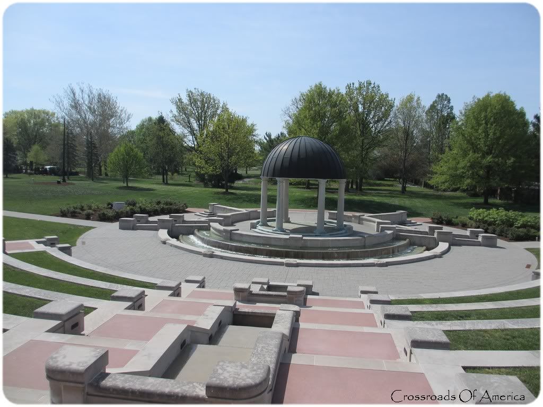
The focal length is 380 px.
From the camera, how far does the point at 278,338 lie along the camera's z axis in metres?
6.43

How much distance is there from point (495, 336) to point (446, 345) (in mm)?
2193

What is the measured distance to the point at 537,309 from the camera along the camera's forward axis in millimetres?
10617

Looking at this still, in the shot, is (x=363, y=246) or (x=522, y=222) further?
(x=522, y=222)

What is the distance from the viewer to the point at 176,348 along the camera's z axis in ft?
22.0

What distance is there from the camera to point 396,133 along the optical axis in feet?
207

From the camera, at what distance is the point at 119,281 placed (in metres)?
13.1

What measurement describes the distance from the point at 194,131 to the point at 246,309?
52.4m

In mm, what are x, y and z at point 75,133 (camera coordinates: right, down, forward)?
(-35693, -12668, 68875)

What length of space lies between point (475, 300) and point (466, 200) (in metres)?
40.7

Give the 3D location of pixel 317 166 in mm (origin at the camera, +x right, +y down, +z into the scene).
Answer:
(2563, -2060, 21188)

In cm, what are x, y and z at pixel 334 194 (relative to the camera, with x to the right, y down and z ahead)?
(841, -123, 5034)

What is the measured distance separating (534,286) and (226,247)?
1364 cm

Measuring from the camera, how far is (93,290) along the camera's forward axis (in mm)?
11203

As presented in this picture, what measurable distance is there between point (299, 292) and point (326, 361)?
4395 mm

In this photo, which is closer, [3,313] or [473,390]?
[473,390]

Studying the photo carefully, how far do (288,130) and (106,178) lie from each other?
38.1 meters

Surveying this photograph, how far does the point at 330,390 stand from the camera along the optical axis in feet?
18.7

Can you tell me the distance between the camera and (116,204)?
31.0 metres

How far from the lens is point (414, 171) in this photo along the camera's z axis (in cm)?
6569

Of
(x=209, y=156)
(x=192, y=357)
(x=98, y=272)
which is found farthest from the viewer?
(x=209, y=156)

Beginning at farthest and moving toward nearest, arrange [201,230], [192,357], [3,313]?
[201,230] → [3,313] → [192,357]

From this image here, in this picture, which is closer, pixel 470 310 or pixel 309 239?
pixel 470 310
